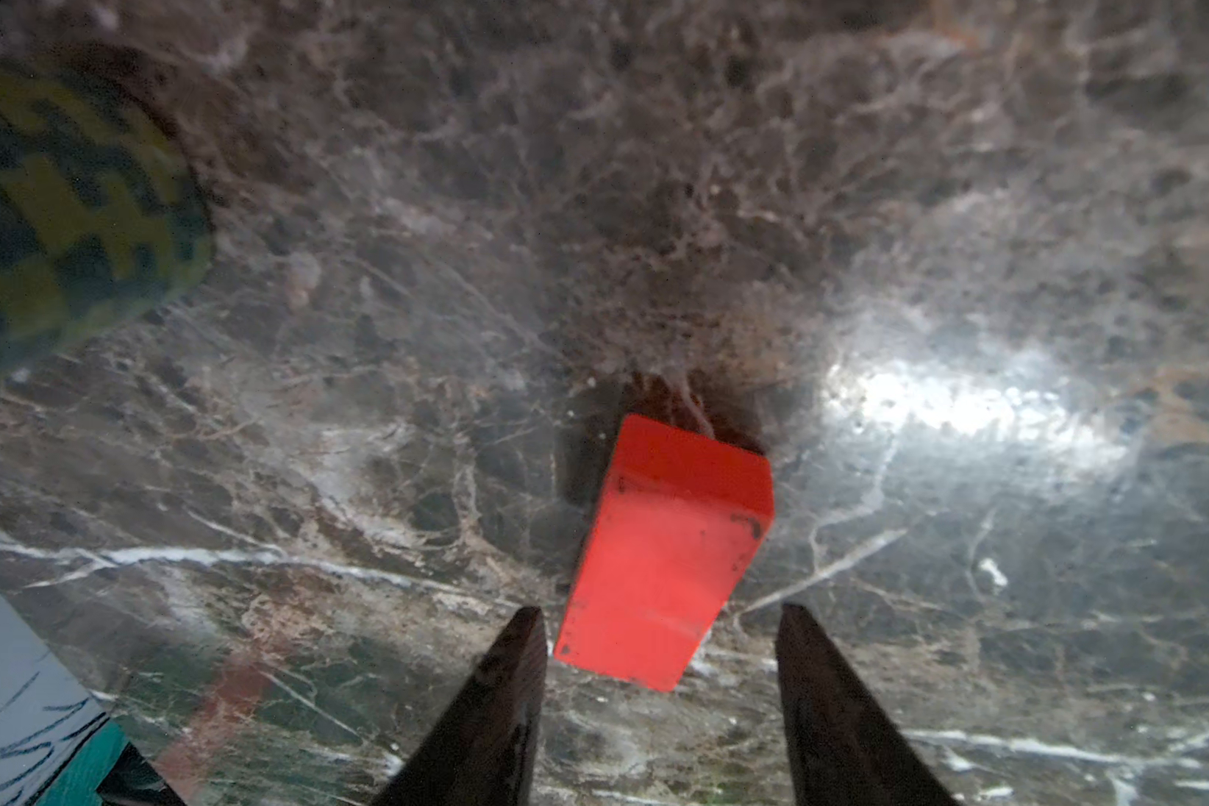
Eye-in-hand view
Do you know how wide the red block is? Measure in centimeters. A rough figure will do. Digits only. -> 3
